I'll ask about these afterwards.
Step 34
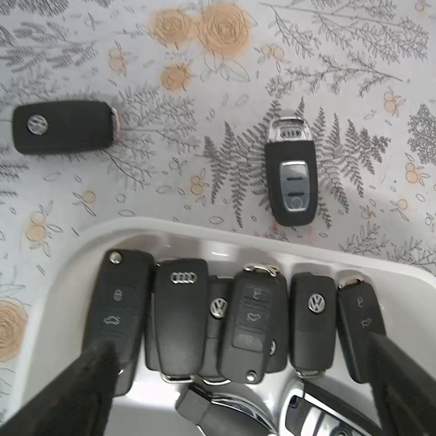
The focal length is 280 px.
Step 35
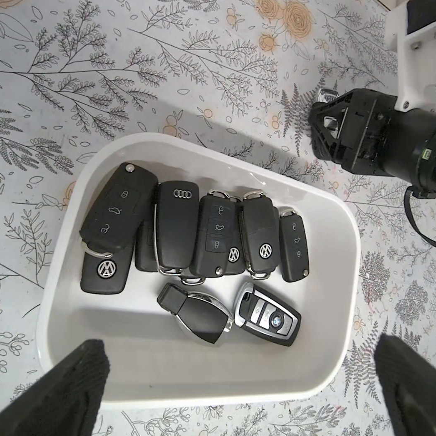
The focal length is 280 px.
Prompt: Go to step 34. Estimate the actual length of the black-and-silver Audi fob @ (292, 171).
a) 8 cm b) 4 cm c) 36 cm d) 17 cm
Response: a

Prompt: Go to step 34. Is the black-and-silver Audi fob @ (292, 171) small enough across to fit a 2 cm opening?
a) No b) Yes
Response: a

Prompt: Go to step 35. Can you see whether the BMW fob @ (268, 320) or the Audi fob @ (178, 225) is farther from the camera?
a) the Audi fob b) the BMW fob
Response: b

